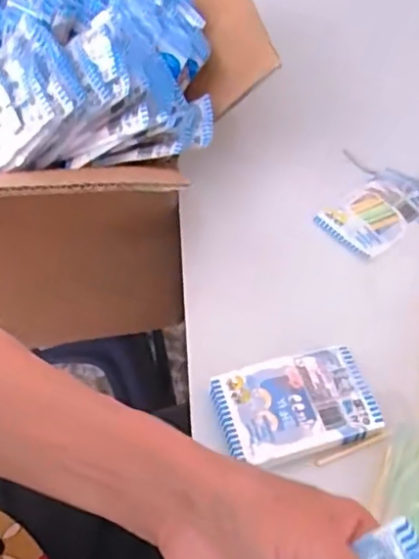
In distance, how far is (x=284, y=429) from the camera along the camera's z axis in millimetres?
403

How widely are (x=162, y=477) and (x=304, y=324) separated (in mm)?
336

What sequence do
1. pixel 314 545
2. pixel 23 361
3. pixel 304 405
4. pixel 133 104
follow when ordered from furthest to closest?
pixel 133 104 → pixel 304 405 → pixel 23 361 → pixel 314 545

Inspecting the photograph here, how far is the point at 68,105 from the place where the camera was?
504mm

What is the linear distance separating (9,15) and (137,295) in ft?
0.919

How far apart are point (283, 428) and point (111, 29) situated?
1.168ft

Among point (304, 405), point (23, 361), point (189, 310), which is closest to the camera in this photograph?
point (23, 361)

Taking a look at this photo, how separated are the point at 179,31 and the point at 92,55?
0.102 m

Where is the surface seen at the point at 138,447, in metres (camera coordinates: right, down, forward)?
(-0.032, 0.077, 0.278)

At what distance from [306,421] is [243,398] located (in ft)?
0.152

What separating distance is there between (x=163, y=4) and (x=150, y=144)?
0.187m

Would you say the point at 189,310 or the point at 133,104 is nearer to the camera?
the point at 133,104

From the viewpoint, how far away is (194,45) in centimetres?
57.8

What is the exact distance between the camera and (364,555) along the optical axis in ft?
0.840

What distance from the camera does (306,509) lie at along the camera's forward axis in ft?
0.854

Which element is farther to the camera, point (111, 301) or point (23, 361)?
point (111, 301)

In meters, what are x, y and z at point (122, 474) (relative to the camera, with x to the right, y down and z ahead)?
(-0.039, 0.089, 0.279)

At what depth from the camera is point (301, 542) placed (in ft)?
0.826

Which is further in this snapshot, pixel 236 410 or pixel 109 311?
pixel 109 311

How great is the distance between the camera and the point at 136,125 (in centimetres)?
52.3

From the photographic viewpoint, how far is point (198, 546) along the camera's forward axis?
264 millimetres

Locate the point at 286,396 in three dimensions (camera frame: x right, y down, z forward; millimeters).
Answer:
(53, 81, 417)

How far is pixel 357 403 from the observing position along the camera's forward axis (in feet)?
1.365
